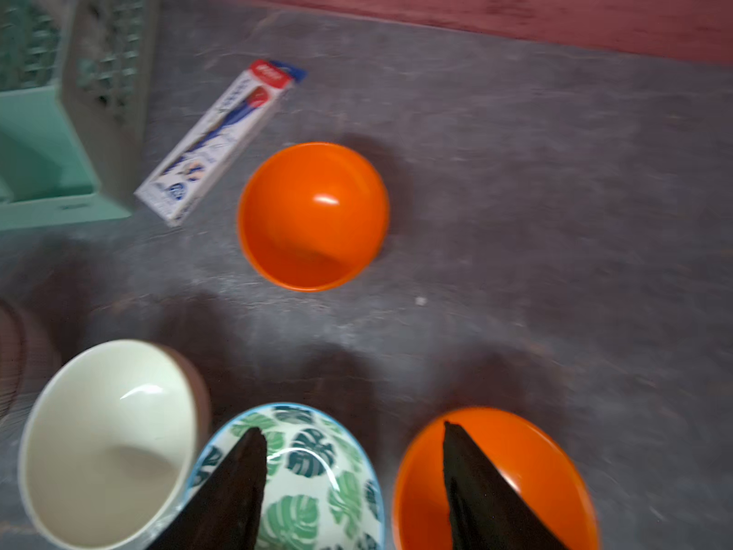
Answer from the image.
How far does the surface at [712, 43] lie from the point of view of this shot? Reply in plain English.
It's roughly 0.320 metres from the lens.
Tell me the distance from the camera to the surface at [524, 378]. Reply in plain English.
Approximately 0.252 metres.
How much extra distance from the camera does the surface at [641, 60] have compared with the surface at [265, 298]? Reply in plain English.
About 0.048 metres.
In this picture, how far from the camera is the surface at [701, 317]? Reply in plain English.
Roughly 0.260 metres from the viewpoint.
